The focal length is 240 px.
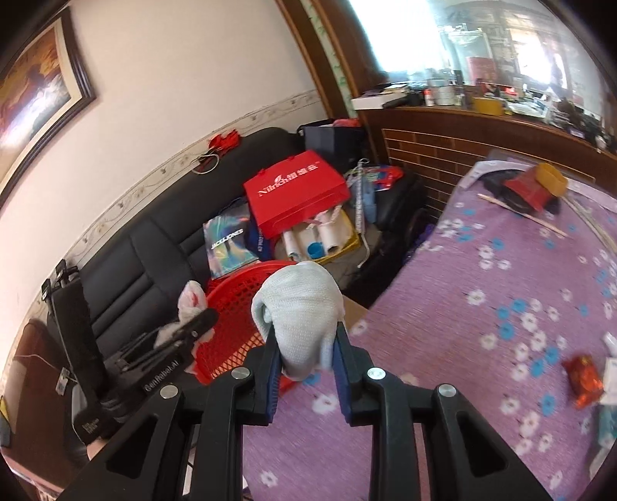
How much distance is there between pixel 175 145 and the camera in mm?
1004

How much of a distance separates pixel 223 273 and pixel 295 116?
109.8 centimetres

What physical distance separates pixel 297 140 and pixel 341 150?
0.889 feet

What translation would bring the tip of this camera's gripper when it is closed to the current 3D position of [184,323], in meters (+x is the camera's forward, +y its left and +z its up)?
(0.084, 0.122, -0.021)

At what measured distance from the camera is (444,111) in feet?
2.005

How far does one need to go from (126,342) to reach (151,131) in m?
1.074

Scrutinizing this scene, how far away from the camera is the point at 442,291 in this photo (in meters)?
0.254

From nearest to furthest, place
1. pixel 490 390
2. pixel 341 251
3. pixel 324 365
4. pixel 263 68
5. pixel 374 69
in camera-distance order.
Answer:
pixel 324 365 < pixel 490 390 < pixel 341 251 < pixel 374 69 < pixel 263 68

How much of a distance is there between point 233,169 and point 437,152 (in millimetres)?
916

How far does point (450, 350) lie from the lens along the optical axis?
203 millimetres

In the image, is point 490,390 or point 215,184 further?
point 215,184

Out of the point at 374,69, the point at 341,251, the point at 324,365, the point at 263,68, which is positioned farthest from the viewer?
the point at 263,68

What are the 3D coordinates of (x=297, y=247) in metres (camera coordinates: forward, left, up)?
(0.827, 0.024, 0.065)

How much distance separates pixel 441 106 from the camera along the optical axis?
2.078 feet

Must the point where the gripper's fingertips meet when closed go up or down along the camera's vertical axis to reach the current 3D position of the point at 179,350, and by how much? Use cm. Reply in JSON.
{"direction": "down", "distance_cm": 2.4}

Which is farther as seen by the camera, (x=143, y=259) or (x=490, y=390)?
(x=143, y=259)

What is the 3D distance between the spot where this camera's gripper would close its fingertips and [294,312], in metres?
0.033

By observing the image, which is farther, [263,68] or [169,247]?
[263,68]

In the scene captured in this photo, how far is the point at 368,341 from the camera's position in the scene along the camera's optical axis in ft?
0.804

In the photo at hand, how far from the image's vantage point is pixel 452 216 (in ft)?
1.097

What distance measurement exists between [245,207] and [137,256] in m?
0.558

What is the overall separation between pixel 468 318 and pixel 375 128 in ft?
3.534

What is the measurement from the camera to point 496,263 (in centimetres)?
24.5

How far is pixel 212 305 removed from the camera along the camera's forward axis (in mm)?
345

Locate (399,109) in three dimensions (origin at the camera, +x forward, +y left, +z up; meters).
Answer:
(0.776, -0.398, 0.660)

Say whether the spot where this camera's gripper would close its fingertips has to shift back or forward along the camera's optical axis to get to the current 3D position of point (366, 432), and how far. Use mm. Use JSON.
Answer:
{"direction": "forward", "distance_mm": 47}

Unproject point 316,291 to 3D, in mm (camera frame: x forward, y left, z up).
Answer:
(107, -5, -11)
